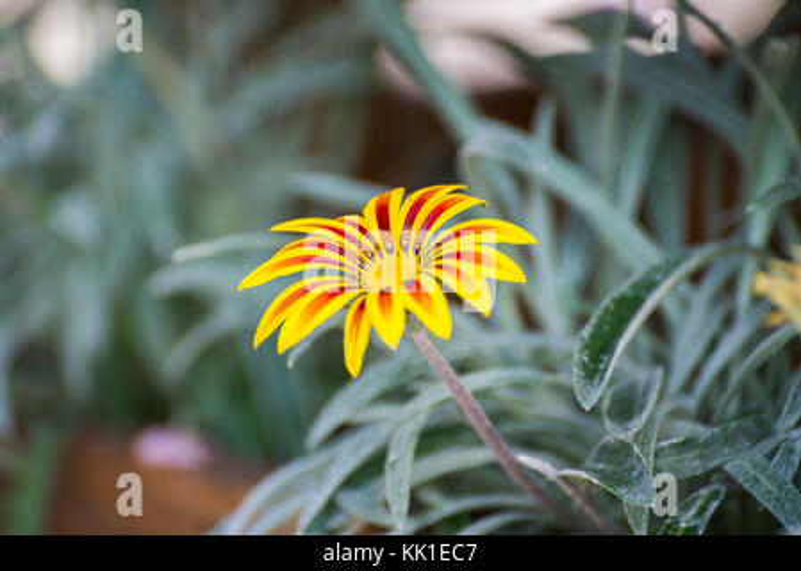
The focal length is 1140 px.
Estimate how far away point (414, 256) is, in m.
0.286
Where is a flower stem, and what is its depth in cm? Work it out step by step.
Pixel: (482, 423)
Endpoints: (414, 331), (568, 520)
Apparent span = √((568 − 414)² + (520 − 331)²) = 244 px
True span ≈ 6.3 cm
Distance from the camera = focal length × true span / apparent span = 1140 × 6.3 / 244 = 29.4 cm
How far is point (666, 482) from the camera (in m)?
0.317
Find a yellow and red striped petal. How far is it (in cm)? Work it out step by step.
Pixel: (484, 232)
Endpoints: (429, 243), (530, 234)
Apparent span = √((530 − 429)² + (243 − 234)²) = 101 px
True span ≈ 2.5 cm
Distance from the camera = focal length × true span / apparent span = 1140 × 2.5 / 101 = 28.2 cm
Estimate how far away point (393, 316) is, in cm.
26.2
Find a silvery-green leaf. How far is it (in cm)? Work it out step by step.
Pixel: (628, 320)
Endpoints: (575, 389), (710, 245)
Apparent span = √((710 − 575)² + (389 − 245)²) = 197 px
True span ≈ 5.4 cm
Distance from the camera = focal length × true span / apparent span = 1140 × 5.4 / 197 = 31.2 cm
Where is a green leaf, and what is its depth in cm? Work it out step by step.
Pixel: (564, 188)
Endpoints: (480, 127), (659, 256)
Apparent span = √((659 − 480)² + (256 − 127)²) = 221 px
True span ≈ 7.5 cm
Distance from the camera = focal length × true span / apparent span = 1140 × 7.5 / 221 = 38.7 cm
